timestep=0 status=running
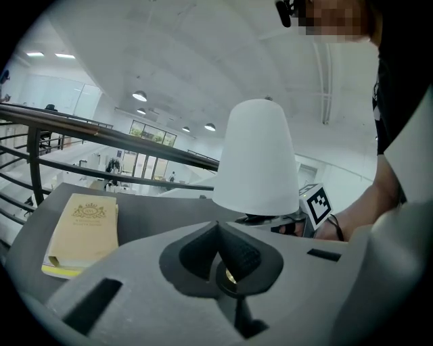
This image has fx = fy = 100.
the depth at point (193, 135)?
7.33 m
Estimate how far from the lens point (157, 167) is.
6.28 m
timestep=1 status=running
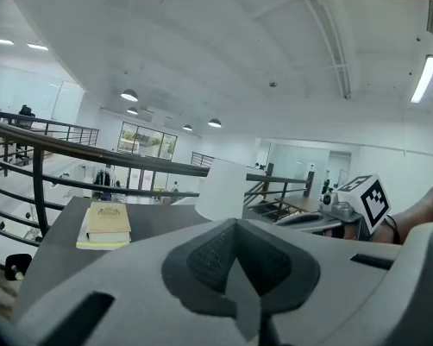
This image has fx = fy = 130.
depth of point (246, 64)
2.75 m
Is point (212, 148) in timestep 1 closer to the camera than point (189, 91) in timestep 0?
no
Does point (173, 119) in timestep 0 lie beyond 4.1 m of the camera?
yes
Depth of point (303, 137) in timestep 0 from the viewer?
2.95 m
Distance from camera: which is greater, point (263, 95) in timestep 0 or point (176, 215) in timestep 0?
point (263, 95) in timestep 0
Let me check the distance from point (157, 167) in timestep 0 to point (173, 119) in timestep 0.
3.36 m
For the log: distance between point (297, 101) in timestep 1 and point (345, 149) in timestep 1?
2.70 m
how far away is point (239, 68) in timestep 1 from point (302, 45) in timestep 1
1.84 m
